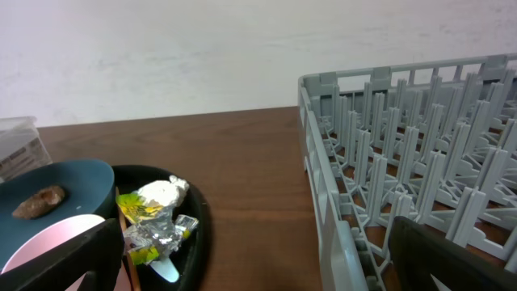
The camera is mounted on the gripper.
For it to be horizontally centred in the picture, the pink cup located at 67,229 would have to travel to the right.
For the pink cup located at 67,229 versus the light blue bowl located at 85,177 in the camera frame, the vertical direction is down.
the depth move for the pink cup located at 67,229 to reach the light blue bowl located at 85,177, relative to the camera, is farther
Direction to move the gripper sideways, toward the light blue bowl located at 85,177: left.
